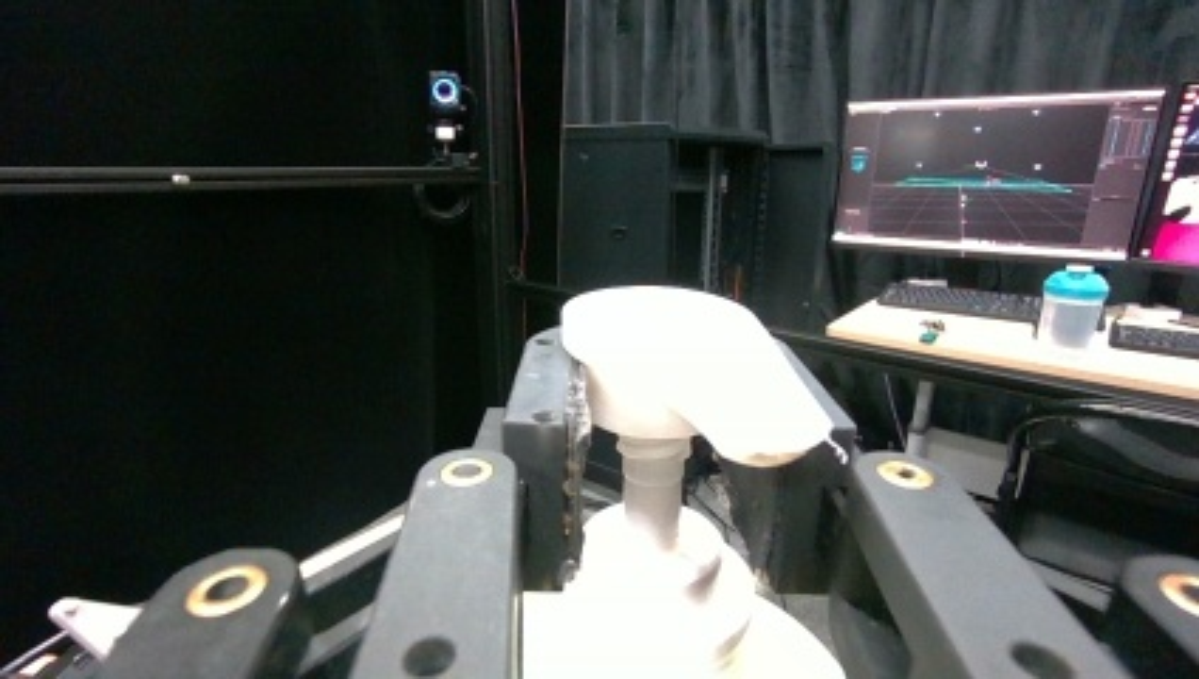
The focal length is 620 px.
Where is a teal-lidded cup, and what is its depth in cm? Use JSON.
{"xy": [1073, 304], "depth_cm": 103.5}
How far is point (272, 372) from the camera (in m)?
1.35
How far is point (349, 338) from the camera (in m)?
1.50
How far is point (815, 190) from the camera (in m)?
1.64
